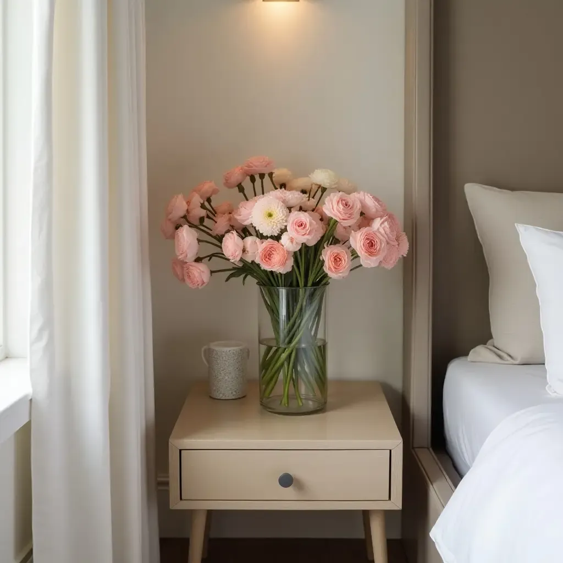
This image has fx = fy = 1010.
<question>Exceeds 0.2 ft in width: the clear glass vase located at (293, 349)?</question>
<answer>yes</answer>
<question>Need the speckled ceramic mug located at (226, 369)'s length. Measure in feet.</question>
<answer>approx. 0.4 ft</answer>
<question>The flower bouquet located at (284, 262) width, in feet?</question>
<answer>approx. 1.5 ft</answer>
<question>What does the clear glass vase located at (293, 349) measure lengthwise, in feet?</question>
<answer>approx. 0.8 ft</answer>
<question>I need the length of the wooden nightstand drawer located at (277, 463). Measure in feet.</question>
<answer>approx. 1.2 ft</answer>
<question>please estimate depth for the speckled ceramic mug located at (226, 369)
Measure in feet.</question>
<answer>approx. 6.4 ft</answer>
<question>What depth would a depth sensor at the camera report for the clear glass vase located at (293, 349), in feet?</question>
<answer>approx. 6.1 ft</answer>
